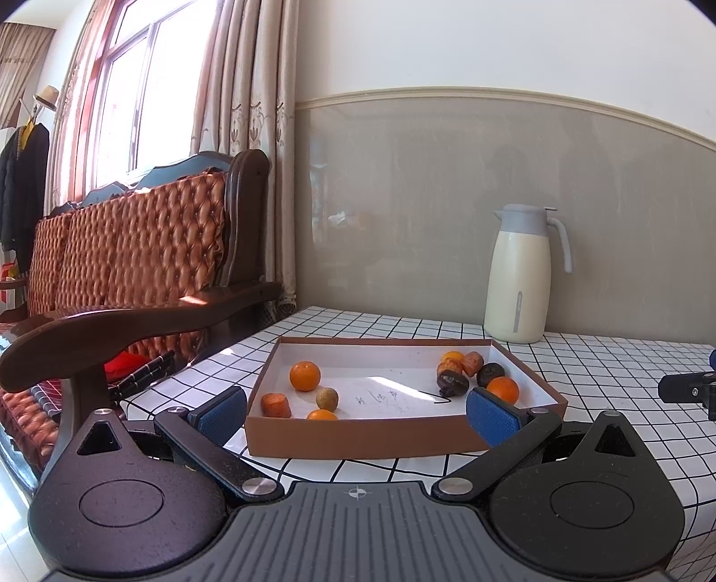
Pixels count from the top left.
**Question:** Suppose the orange @ (304,376) gets towed away from the cream thermos jug. Which side of the orange @ (304,376) is at the front, right or left?
A. left B. right
**Answer:** A

**Question:** Which direction, left or right, would the orange @ (304,376) need to go to end up on the other side of the cream thermos jug as seen by the camera?
A. left B. right
**Answer:** B

